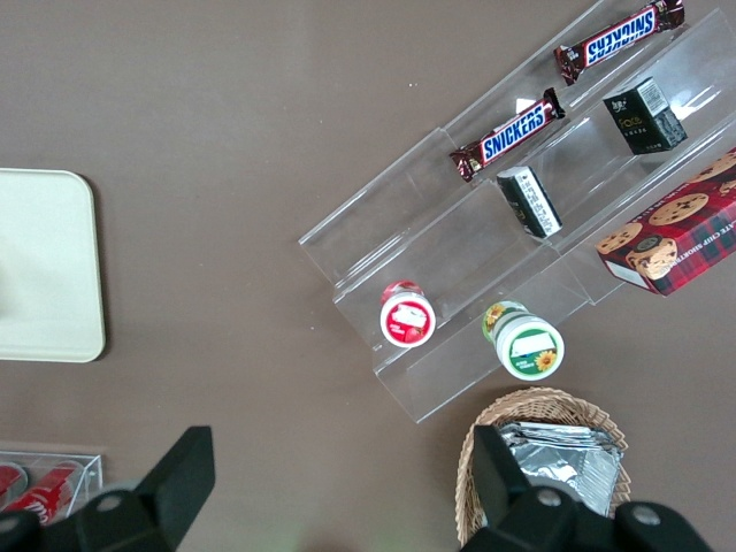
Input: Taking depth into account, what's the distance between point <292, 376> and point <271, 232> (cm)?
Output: 20.2 centimetres
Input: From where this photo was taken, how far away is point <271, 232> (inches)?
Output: 23.5 inches
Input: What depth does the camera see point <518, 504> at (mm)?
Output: 99 millimetres
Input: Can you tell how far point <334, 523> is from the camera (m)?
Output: 0.680 metres
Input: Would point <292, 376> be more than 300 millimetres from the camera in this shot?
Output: Yes
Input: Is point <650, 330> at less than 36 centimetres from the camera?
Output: No
